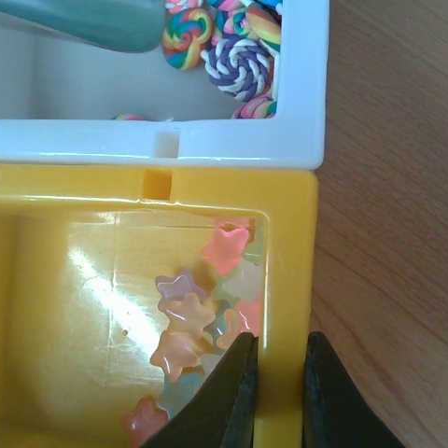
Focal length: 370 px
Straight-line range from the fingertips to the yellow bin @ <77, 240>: 116 millimeters.
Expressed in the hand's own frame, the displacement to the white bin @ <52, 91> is 114 millimeters to the left, 53 millimeters up and 114 millimeters forward.
